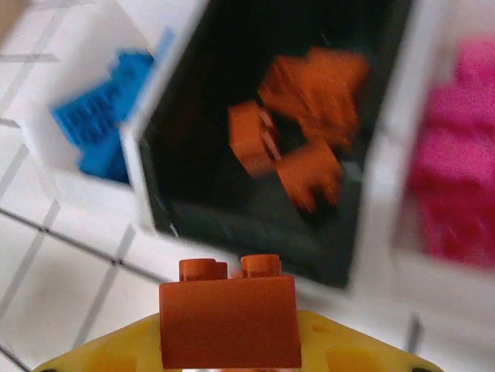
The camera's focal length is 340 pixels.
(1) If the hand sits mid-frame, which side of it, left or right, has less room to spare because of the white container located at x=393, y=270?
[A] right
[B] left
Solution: [A] right
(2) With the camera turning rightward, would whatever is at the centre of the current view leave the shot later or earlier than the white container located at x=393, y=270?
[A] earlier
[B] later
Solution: [A] earlier
